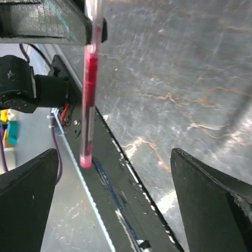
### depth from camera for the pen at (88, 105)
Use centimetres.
15.7

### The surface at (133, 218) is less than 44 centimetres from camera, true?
Yes.

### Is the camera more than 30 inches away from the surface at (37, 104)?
No.

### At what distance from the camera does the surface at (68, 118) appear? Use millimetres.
451

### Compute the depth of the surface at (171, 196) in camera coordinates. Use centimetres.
26.9

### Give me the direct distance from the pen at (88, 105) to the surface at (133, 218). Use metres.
0.219

